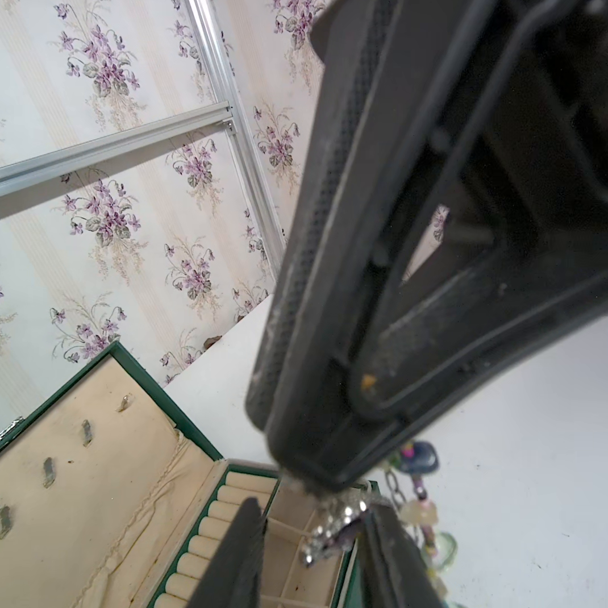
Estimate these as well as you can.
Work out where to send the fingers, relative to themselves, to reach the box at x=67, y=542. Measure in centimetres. 20.0 cm left; 22.2 cm down; 13.1 cm forward.
